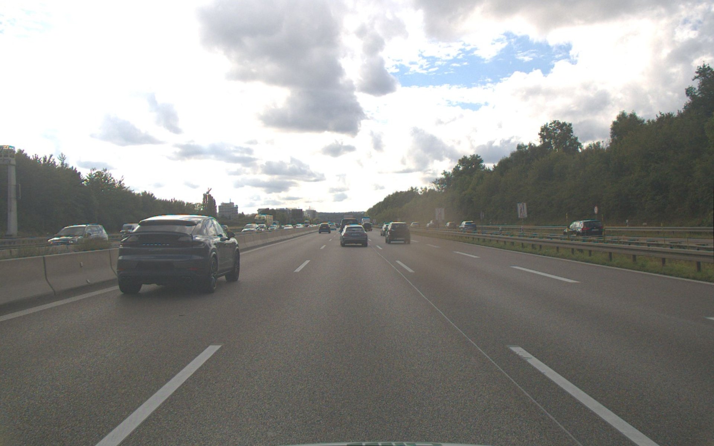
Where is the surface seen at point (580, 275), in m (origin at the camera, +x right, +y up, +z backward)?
(6.04, -1.49, -16.68)

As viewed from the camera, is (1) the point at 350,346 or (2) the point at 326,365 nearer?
(2) the point at 326,365

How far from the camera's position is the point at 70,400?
5169 millimetres

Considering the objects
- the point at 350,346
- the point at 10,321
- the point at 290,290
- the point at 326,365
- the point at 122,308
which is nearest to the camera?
the point at 326,365

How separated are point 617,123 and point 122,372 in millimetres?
81533

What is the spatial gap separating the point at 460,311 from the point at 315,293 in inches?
152

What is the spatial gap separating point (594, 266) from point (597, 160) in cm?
5660

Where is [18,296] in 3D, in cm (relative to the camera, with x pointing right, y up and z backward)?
(-654, -140, -1142)

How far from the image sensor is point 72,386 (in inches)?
220

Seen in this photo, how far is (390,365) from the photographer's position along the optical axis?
250 inches

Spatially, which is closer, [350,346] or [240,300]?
[350,346]

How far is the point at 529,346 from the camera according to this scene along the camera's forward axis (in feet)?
23.8

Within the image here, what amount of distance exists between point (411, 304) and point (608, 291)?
4.63 meters

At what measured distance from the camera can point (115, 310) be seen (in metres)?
10.6

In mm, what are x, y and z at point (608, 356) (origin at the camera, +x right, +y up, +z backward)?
(2771, -1475, -6776)

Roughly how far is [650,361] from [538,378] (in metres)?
1.53

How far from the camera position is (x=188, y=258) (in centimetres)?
1109

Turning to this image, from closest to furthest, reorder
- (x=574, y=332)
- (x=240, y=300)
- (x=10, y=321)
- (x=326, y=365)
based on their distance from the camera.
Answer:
(x=326, y=365) < (x=574, y=332) < (x=10, y=321) < (x=240, y=300)

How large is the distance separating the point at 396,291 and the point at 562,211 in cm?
6771

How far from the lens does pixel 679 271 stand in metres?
17.8

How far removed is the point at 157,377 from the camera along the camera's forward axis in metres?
5.85

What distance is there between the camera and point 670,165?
51388 mm

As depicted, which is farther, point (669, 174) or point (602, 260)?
point (669, 174)
